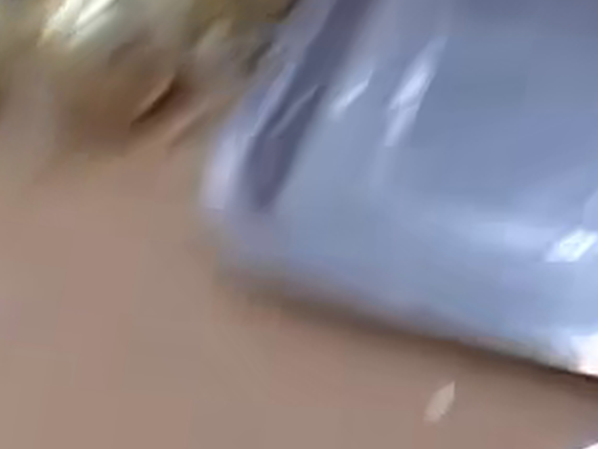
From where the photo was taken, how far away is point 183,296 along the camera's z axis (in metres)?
0.49

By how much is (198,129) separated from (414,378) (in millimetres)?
119

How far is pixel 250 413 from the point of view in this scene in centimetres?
49.8

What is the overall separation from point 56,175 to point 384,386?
140mm

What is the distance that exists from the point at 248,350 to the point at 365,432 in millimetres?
51

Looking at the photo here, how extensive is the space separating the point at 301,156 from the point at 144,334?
0.09 meters

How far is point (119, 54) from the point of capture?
0.52 m

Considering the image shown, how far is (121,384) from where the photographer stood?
1.608 feet

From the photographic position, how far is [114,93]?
1.703 feet

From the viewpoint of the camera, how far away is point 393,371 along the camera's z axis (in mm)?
496

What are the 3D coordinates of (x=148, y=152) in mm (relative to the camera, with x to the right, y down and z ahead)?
(-55, -26, 518)

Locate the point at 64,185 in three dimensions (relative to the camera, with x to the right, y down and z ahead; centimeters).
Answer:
(-8.4, -1.4, 51.4)

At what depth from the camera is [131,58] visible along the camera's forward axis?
516mm

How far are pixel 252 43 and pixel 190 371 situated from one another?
5.01 inches

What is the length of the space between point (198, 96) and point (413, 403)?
0.443 feet

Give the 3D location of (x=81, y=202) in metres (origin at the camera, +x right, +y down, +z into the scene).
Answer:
(-0.077, -0.008, 0.511)

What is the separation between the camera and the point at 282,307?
48.9cm

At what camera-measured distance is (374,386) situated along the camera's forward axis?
497mm
